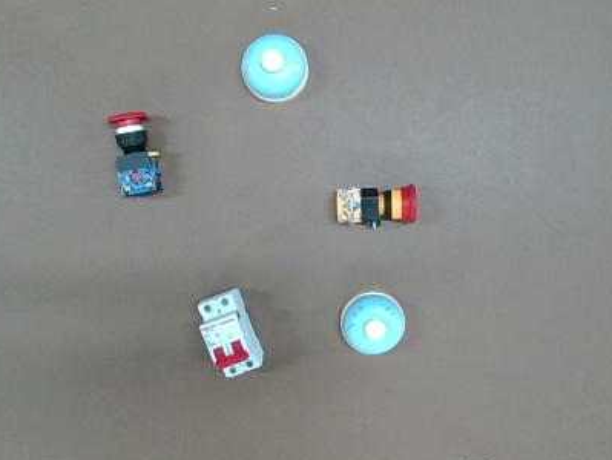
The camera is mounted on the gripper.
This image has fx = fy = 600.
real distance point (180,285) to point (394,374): 237 mm
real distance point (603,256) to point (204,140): 417 mm
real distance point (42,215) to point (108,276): 90 mm
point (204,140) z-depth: 597 mm
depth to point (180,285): 605 mm
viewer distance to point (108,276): 608 mm
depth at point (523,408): 596 mm
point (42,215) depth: 607 mm
